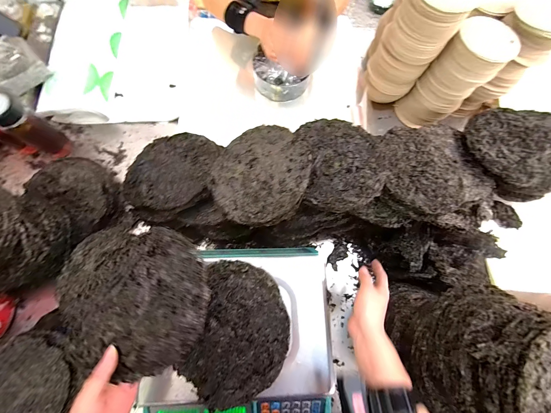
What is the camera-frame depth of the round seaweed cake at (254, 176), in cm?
45.9
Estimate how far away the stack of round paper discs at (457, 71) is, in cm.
65.3
